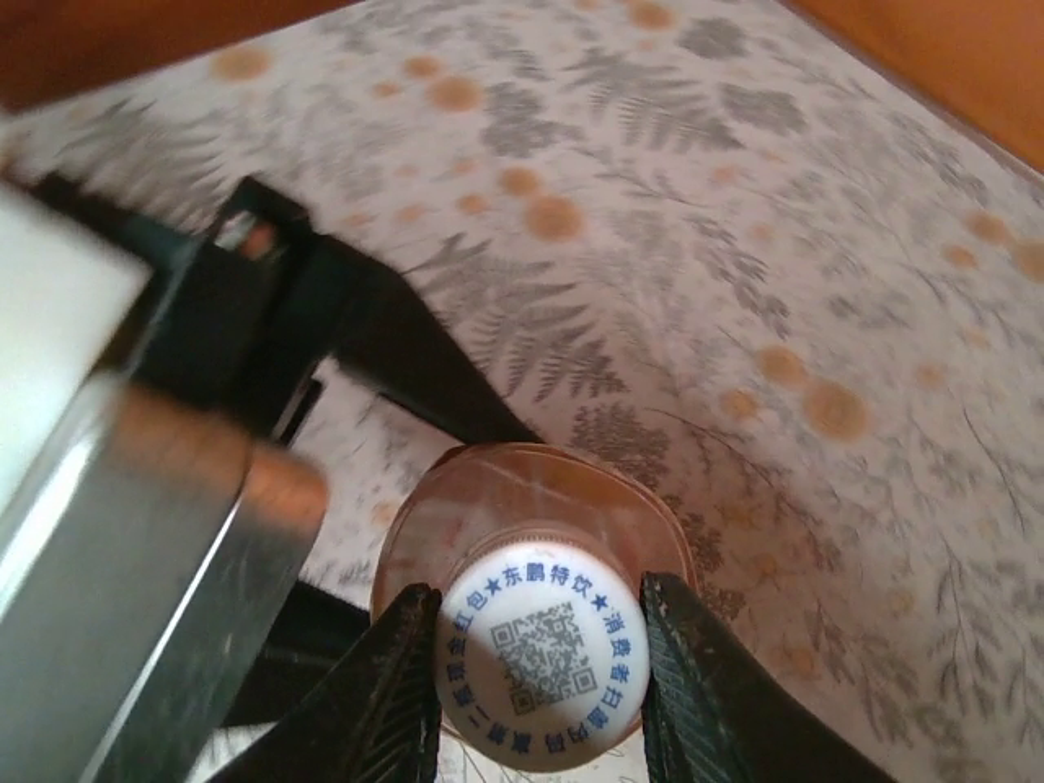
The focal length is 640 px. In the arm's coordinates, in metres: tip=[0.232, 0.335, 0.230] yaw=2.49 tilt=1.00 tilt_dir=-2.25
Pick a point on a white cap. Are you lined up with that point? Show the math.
White cap: pixel (566, 632)
Where the gripper would land if lowered vertically: (537, 610)
Error right in the picture ≈ 0.002 m
Error up in the picture ≈ -0.007 m
Picture right, in the arm's axes = (cos(yaw), sin(yaw)) = (cos(2.49), sin(2.49)) = (-0.795, 0.606)
Picture up, in the arm's axes = (-sin(yaw), cos(yaw)) = (-0.606, -0.795)
Move = error right · picture right + error up · picture up = 0.002 · (-0.795, 0.606) + (-0.007) · (-0.606, -0.795) = (0.003, 0.007) m
Target = tip + move = (0.232, 0.335) + (0.003, 0.007) = (0.235, 0.342) m
Length of the move = √(0.003² + 0.007²) = 0.008 m
Lined up (within 0.02 m)? 0.008 < 0.02, so yes
